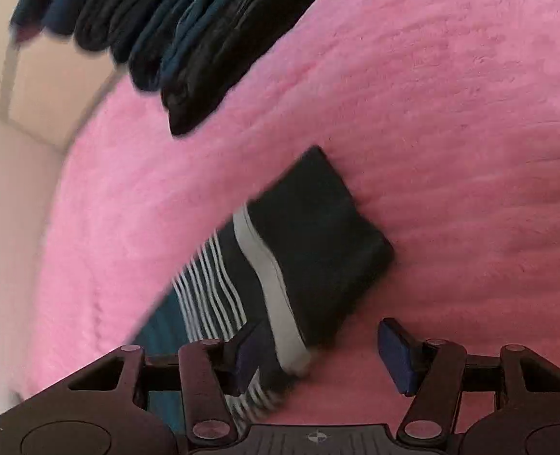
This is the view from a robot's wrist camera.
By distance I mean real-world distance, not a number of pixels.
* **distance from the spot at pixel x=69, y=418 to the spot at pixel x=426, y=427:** 72 mm
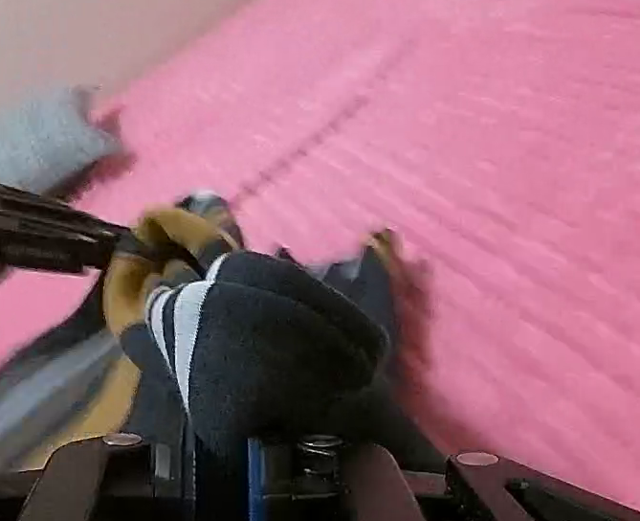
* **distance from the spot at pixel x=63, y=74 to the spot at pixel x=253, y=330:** 1475 mm
